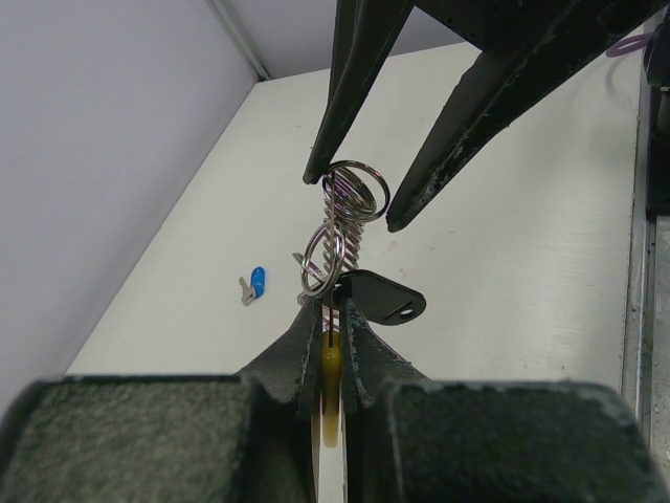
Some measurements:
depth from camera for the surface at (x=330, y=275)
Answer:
0.138 m.
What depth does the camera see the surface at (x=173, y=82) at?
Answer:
0.767 m.
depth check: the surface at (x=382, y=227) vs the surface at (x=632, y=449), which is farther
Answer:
The surface at (x=382, y=227).
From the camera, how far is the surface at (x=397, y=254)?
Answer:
0.484 m.
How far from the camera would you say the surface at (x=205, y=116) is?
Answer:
0.835 m.
